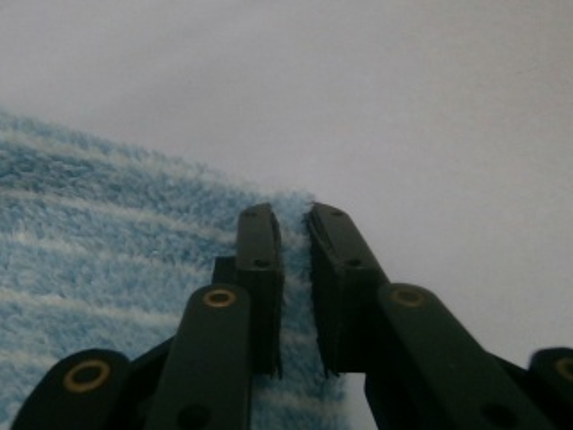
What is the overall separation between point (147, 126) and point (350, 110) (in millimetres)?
75

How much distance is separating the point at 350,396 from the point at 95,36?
158 millimetres

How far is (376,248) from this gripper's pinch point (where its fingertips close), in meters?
0.03

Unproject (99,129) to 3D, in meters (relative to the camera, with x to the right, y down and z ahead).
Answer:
(-0.067, -0.030, 0.133)

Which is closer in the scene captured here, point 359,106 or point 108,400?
point 108,400

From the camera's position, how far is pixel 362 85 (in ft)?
0.50

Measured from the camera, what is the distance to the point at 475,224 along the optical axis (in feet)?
0.44

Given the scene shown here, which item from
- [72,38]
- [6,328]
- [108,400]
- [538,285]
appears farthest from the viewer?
[72,38]

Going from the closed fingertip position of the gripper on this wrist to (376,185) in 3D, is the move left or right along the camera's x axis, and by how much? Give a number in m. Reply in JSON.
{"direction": "right", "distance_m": 0.031}

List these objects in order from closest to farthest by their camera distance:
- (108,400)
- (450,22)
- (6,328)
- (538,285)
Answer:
(108,400) < (6,328) < (538,285) < (450,22)

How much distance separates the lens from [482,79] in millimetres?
161

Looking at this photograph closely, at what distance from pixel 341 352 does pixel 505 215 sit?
9.3cm

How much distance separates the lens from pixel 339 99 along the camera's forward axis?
0.491 feet

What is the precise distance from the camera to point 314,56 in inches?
6.17

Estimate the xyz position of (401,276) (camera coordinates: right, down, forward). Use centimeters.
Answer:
(3.5, 1.9, 12.4)

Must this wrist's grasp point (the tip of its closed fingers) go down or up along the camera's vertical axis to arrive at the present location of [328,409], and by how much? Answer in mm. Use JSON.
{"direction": "down", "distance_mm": 33}

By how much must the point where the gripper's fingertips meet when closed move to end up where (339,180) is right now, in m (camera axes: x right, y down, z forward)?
(0.019, -0.019, 0.022)

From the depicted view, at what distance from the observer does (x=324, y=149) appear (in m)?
0.14

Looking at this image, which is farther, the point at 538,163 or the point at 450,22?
the point at 450,22

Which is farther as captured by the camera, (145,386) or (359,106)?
(359,106)

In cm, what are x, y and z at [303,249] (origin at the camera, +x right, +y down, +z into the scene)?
(0.4, 0.9, 9.9)

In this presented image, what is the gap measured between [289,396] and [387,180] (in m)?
0.08

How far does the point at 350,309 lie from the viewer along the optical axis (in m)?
0.07

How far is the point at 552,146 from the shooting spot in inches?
5.93

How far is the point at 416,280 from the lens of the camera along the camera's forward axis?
0.12 metres

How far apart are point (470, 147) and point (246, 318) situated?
0.12 m

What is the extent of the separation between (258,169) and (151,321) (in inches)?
2.55
